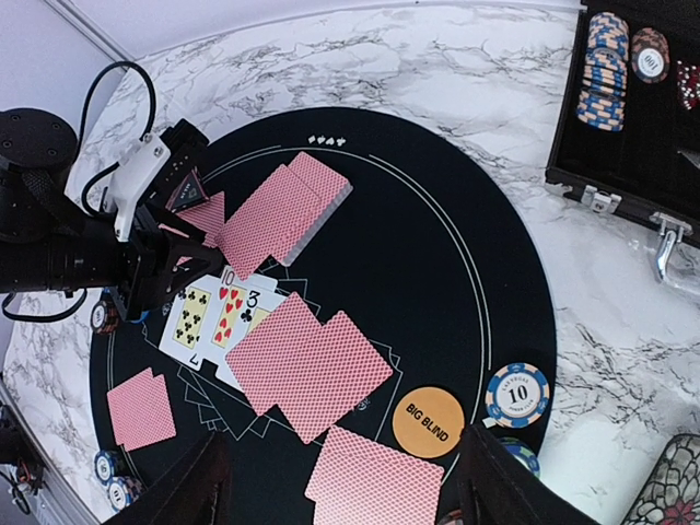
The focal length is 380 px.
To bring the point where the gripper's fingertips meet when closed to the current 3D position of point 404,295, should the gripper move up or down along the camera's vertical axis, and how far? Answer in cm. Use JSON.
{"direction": "up", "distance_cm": 2.6}

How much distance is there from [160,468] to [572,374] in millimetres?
364

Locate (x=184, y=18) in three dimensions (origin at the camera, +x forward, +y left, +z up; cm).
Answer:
(52.1, 27.0, 41.8)

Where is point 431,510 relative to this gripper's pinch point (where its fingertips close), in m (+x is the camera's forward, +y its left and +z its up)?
(0.117, -0.060, -0.117)

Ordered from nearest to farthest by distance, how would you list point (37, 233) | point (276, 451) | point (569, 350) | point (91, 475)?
point (37, 233) < point (569, 350) < point (276, 451) < point (91, 475)

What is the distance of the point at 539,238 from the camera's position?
0.247 m

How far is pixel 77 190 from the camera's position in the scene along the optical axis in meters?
0.547

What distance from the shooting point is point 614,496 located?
169mm

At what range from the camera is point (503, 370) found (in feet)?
0.697

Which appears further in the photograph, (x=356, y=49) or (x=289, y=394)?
(x=356, y=49)

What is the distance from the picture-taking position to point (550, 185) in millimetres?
255

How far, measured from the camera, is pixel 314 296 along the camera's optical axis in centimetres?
29.7

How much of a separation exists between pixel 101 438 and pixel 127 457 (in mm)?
55

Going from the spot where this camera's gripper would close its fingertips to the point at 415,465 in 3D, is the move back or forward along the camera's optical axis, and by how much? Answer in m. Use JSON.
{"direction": "forward", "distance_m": 0.133}

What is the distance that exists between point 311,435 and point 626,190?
284 mm

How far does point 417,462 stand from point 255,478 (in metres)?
0.132

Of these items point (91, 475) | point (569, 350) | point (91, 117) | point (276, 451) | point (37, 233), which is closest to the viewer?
point (37, 233)

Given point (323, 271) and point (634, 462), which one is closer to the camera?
point (634, 462)

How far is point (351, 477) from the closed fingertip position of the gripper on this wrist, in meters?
0.178

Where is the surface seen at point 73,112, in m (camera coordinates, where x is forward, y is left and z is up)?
(0.611, 0.559, 0.309)

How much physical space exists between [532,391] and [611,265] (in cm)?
10.8

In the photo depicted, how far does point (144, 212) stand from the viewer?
0.268 meters

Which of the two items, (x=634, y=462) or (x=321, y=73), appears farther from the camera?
(x=321, y=73)

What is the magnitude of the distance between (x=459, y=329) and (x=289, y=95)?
12.15 inches

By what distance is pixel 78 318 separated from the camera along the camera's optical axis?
427 millimetres

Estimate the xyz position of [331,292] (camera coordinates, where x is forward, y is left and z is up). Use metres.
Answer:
(0.293, 0.007, -0.025)

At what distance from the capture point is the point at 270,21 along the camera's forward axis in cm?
47.8
